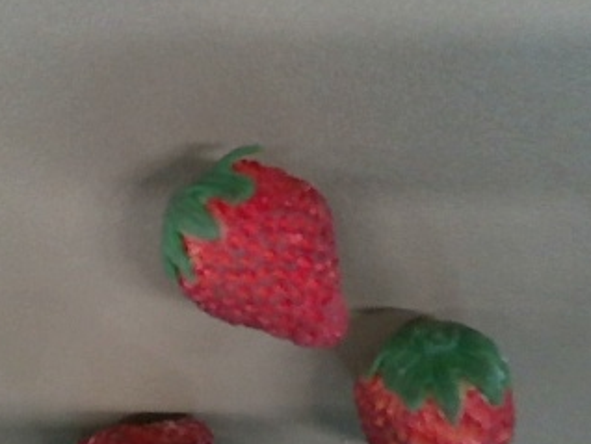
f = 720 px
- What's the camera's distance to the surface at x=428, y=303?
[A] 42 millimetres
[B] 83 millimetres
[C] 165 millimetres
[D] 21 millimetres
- [C]
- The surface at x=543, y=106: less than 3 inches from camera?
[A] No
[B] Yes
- [A]
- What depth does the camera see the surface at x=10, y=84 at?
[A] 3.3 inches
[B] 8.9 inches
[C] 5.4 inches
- [C]
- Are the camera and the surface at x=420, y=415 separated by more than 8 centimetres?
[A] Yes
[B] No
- [A]
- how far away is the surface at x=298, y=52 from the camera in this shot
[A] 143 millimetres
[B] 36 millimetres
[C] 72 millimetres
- [A]
